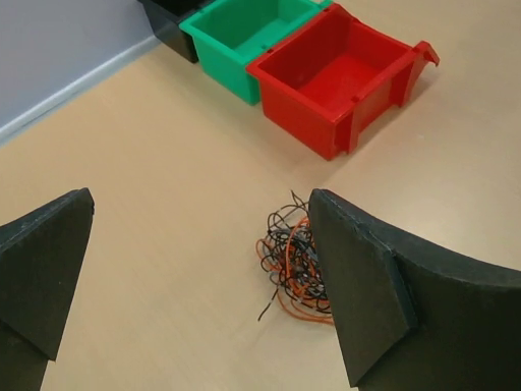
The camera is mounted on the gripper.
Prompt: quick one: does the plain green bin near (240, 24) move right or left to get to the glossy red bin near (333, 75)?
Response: Right

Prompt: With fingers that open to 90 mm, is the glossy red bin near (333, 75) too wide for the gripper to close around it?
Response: Yes

